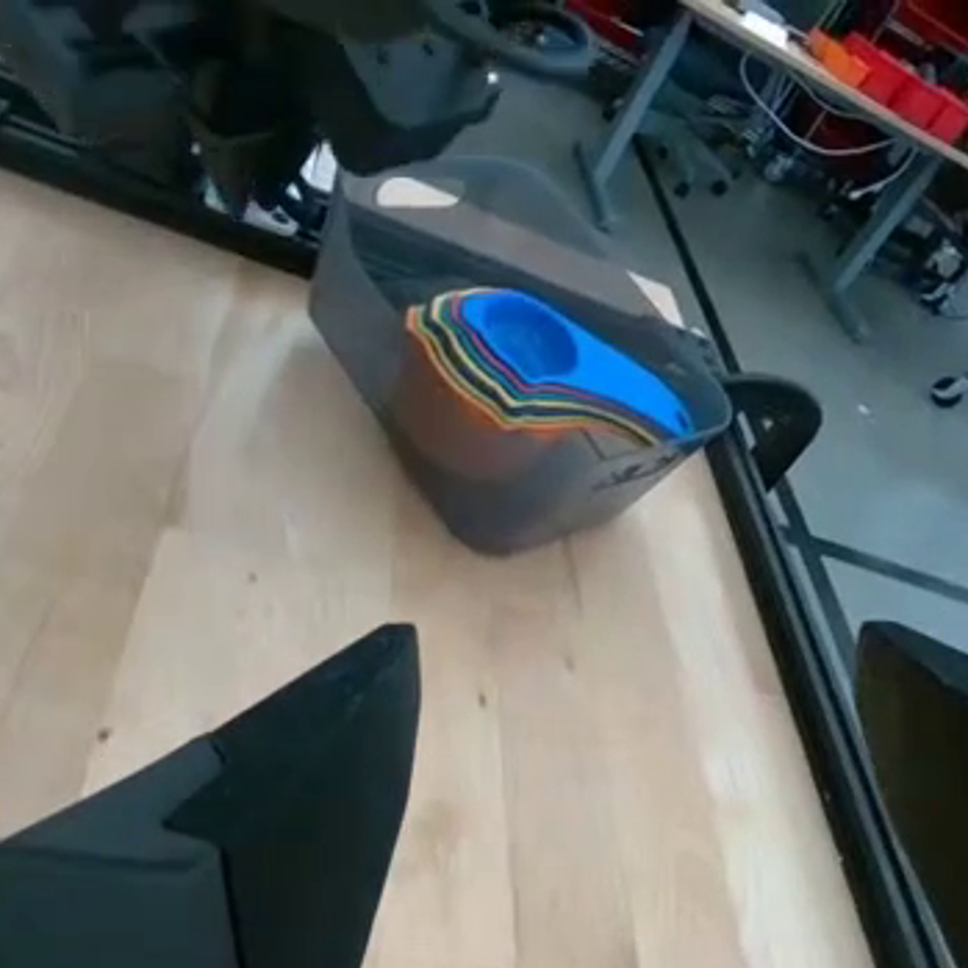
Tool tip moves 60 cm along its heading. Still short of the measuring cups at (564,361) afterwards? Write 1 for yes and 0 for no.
0
